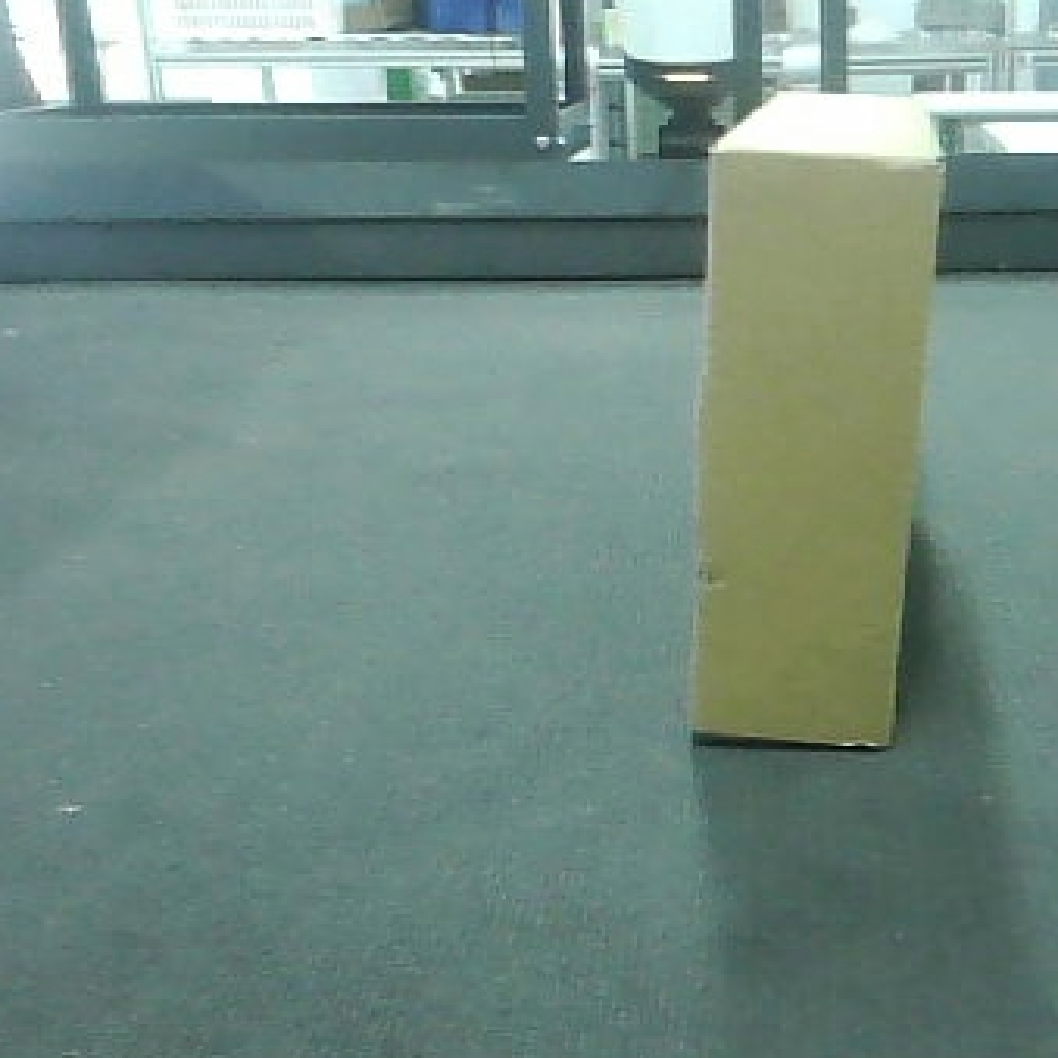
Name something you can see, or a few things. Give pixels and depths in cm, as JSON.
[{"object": "tan cardboard box", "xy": [822, 210], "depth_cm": 35.4}, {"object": "dark grey conveyor belt", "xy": [229, 625], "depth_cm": 52.5}, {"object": "dark metal frame structure", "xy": [529, 132], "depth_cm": 182.7}]
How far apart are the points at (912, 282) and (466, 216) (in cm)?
77.8
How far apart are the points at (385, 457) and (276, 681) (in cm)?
26.6
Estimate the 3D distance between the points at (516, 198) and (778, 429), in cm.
75.9
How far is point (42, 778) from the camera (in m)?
0.419
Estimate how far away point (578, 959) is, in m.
0.330
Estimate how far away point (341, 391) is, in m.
0.822
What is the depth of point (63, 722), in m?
0.454
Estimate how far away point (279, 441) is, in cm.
74.5
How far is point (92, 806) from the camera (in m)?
0.404
